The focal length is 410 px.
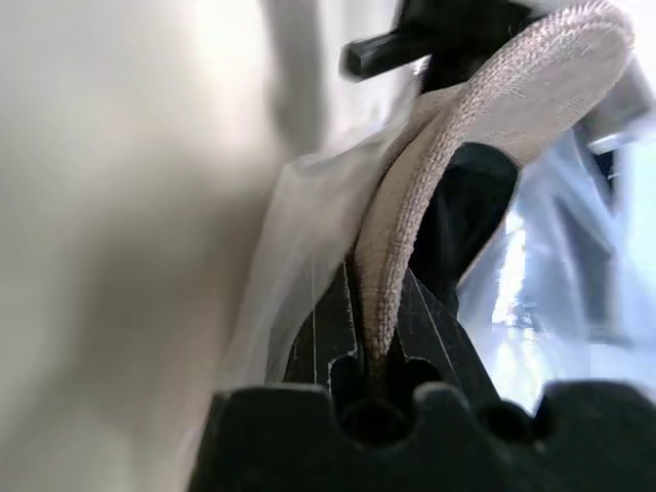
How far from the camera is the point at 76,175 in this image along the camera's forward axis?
0.318 feet

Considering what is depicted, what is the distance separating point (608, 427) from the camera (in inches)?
2.15

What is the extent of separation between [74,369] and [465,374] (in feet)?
0.31

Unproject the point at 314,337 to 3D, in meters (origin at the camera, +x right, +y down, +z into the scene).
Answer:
(-0.001, 0.016, 0.068)

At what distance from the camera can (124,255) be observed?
11.2cm

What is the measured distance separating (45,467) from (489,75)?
0.13 metres

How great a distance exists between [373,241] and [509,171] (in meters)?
0.09

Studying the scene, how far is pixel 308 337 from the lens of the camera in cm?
6.9

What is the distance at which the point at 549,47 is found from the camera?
81 mm

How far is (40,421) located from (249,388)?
69mm

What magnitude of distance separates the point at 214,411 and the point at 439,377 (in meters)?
0.03

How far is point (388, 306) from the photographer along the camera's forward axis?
0.07m

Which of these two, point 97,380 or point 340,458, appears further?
point 97,380

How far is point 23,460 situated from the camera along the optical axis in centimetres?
9.2

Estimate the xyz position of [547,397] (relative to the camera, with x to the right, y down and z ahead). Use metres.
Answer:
(0.034, 0.023, 0.060)

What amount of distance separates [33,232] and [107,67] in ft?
0.15

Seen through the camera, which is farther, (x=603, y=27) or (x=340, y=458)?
(x=603, y=27)

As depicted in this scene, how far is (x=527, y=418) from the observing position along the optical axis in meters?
0.06

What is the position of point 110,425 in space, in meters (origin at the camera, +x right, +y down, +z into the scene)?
(-0.060, 0.051, 0.113)

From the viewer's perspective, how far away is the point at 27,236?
0.290 ft

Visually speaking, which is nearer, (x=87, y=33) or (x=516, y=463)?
(x=516, y=463)
